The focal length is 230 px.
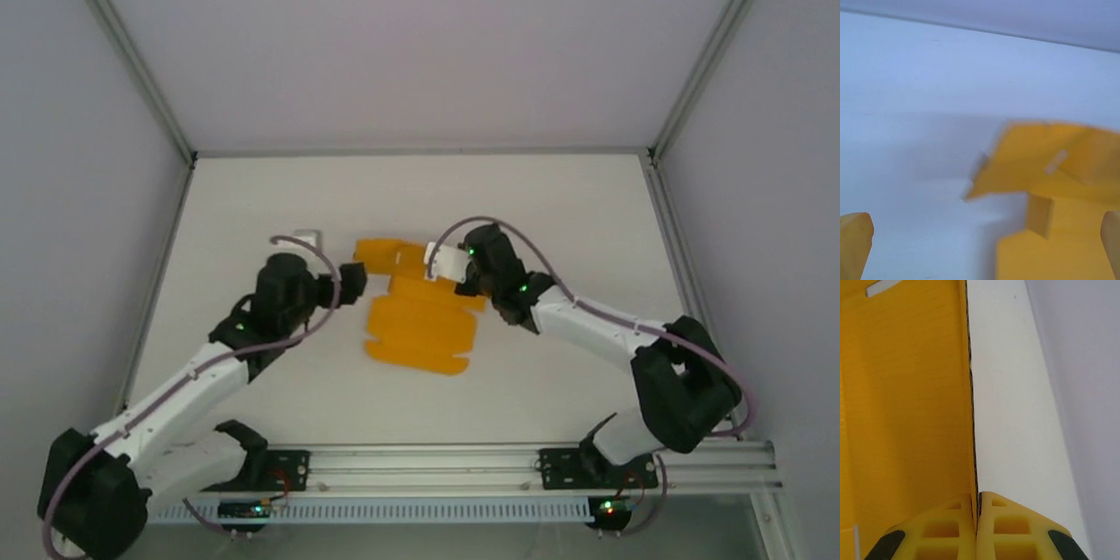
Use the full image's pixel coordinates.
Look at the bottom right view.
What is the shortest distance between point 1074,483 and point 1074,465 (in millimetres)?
35

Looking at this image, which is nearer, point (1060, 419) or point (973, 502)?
point (973, 502)

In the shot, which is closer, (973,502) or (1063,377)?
(973,502)

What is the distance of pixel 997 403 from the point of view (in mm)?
323

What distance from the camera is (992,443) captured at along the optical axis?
30.6 centimetres

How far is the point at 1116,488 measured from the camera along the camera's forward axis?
1.407 feet

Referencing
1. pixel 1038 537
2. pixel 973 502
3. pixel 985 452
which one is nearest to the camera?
pixel 1038 537

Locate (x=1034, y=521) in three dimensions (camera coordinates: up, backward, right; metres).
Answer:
(-0.031, -0.069, 0.016)

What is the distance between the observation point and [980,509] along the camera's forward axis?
7.6cm

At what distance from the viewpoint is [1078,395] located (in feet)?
1.432

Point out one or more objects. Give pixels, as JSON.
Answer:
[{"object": "box", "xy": [903, 409]}]

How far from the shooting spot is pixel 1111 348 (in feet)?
1.260

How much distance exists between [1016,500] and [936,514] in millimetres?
275

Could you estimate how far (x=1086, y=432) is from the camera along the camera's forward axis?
17.44 inches

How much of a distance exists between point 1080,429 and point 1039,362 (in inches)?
6.06

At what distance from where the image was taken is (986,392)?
31.1cm

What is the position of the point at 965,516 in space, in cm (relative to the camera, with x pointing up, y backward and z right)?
(-3.1, -7.2, -0.5)

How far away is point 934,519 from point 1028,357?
0.373 meters
